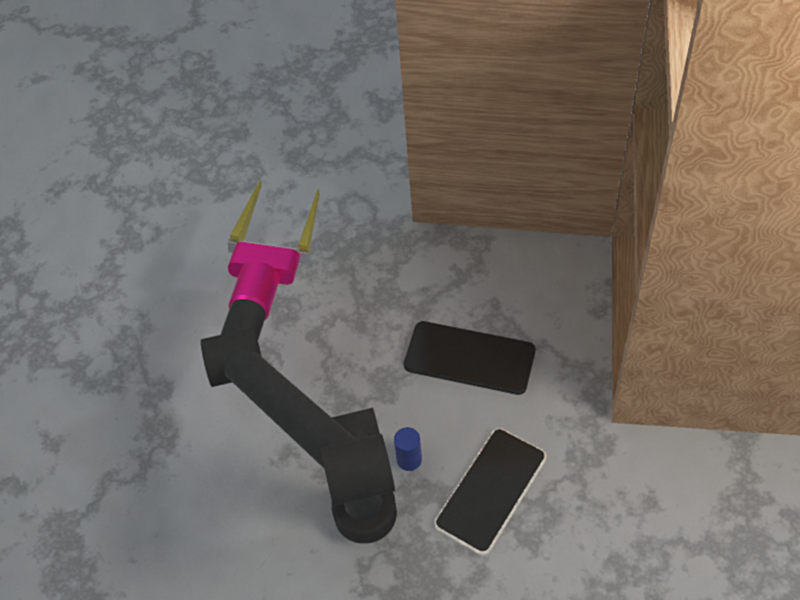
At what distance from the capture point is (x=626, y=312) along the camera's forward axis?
138.7cm

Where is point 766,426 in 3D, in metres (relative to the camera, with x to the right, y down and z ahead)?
(0.431, 0.149, 1.287)

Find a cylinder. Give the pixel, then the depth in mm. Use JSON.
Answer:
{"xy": [408, 448], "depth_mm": 1256}

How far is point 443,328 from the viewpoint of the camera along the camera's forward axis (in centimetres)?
140.1

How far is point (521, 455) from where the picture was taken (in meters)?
1.29

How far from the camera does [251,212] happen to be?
1394 millimetres

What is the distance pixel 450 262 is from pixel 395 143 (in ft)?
0.76

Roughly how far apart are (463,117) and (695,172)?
438mm

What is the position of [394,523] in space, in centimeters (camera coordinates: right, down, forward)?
(-0.6, 25.7, 125.8)

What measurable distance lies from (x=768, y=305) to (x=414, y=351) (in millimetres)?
461

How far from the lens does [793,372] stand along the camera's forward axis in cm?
118.4

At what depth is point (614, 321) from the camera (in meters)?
1.38

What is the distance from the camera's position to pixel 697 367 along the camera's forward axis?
3.925 feet

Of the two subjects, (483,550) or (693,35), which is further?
(483,550)

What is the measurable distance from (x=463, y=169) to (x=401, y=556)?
49.2 centimetres

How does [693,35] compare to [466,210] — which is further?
[466,210]

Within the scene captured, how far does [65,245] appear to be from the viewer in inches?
59.99

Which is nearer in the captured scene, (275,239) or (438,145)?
(438,145)
